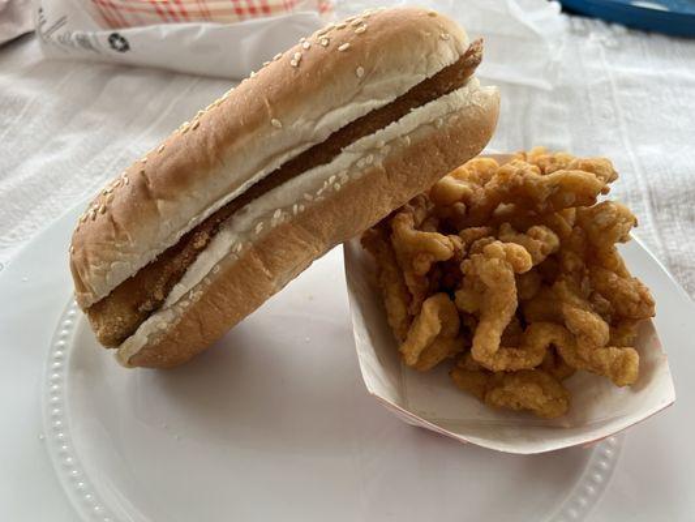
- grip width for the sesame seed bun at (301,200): 6.3 cm
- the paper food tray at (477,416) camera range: 36.2 cm
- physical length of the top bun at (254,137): 15.1 cm
